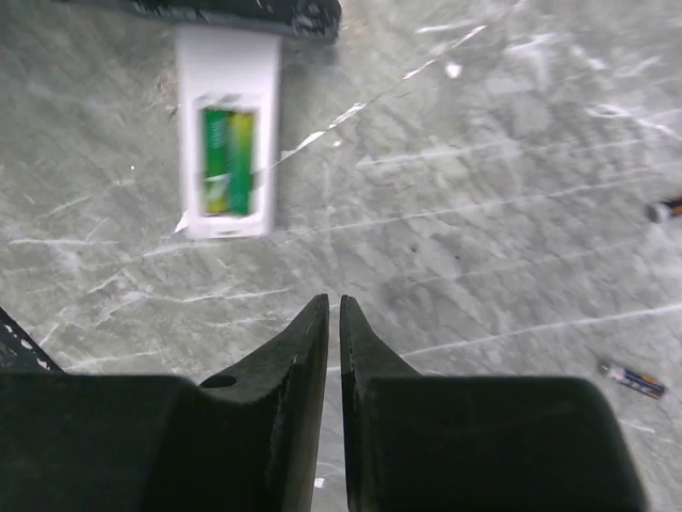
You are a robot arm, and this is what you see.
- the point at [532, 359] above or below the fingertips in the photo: below
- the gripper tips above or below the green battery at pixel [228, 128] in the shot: below
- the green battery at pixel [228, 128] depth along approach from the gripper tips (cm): 8.2
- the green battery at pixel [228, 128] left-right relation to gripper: left
